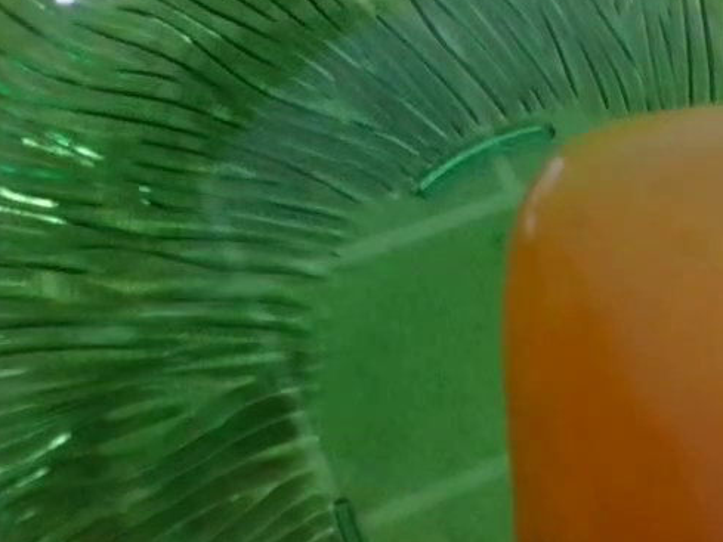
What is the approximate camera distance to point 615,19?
9.81 inches

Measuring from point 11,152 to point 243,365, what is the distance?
1.93 inches

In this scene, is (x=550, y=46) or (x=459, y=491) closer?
(x=459, y=491)

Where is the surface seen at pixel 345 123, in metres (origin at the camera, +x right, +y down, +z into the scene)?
(-0.003, -0.025, 0.231)

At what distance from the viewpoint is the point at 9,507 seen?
0.182m

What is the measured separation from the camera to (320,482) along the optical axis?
0.212m

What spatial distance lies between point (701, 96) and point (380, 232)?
70 millimetres

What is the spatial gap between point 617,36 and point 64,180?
0.354ft

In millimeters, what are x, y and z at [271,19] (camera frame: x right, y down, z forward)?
(-15, -41, 224)

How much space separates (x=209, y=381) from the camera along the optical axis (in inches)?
8.29

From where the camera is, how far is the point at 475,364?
8.93 inches

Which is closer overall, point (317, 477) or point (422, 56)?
point (317, 477)

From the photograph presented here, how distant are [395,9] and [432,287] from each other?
0.049 metres

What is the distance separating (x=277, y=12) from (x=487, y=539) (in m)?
0.094

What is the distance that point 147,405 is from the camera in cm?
20.4

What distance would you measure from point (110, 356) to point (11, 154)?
0.109 feet

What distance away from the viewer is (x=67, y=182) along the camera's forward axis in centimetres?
20.1

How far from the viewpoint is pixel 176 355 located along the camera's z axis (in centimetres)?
20.9

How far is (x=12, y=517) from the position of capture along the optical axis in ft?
0.597

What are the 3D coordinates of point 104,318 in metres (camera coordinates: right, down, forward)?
(-0.039, 0.007, 0.204)
